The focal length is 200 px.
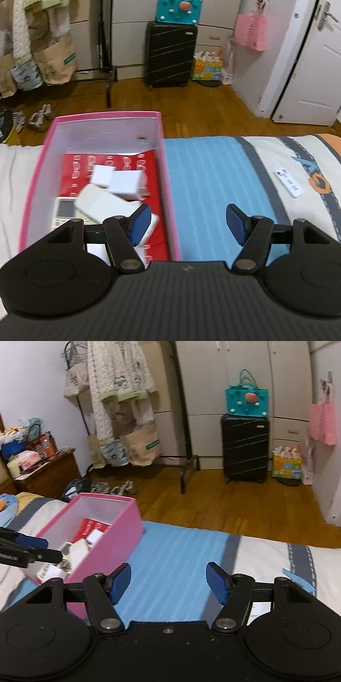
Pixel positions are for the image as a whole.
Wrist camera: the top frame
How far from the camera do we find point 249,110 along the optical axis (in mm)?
1373

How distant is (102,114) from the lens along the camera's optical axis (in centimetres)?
33.6

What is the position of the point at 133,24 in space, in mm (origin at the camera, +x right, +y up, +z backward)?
(-295, 1048, -1115)

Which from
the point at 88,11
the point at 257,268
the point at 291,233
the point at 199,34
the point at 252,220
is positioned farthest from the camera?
the point at 199,34

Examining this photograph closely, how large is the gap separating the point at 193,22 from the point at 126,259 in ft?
4.779

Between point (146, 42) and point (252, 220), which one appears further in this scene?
point (146, 42)

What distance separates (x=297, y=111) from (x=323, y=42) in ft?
1.992

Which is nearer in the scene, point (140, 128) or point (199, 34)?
point (140, 128)

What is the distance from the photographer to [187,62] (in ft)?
4.229

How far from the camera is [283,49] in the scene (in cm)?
89.6

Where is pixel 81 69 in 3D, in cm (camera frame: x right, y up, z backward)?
(-75.5, 81.6, -134.6)

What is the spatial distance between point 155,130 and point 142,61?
4.321 feet

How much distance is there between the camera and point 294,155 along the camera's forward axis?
0.454 meters

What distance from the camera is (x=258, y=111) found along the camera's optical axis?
1297mm

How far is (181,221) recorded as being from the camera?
0.336 m

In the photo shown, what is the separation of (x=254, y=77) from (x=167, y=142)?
46.00 inches

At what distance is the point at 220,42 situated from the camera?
138.7 centimetres

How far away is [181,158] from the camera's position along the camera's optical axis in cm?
43.1

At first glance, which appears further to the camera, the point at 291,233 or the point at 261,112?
the point at 261,112

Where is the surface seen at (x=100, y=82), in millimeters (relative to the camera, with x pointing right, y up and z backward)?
(-598, 723, -1437)

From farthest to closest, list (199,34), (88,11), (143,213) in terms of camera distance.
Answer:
(199,34)
(88,11)
(143,213)

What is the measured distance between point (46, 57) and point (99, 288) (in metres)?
1.375

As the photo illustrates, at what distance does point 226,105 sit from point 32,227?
1430 mm
